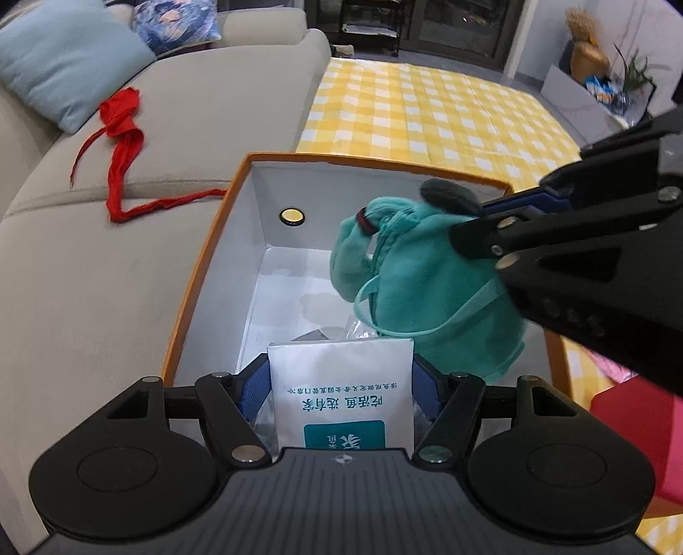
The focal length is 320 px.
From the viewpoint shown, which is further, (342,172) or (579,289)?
(342,172)

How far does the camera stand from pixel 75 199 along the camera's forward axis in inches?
13.46

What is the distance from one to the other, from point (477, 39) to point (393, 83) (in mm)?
2294

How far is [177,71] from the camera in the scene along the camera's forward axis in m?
0.57

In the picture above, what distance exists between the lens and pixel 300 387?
137mm

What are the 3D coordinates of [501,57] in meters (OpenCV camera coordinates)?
(1.310, -1.880, 1.892)

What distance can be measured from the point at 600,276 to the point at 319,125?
475 millimetres

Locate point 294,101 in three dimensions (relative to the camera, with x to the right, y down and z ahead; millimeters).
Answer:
(-87, -328, 498)

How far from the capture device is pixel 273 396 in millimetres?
136

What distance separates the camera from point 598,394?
23.3cm

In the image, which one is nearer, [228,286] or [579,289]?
[579,289]

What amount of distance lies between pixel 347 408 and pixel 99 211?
41.0 centimetres

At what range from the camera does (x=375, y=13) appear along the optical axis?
1671 millimetres

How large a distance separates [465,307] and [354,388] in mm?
62

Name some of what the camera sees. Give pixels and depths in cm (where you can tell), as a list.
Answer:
- white tissue packet (341, 384): 13.6 cm
- light-blue cushion (64, 59)
- beige sofa (106, 278): 27.5 cm
- round metal grommet (293, 215): 27.8 cm
- red scarf (121, 124): 39.0 cm
- printed cushion (175, 21)

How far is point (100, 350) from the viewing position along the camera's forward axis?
23.3cm

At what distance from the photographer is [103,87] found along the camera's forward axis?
0.46 meters

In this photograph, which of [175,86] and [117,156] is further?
[175,86]
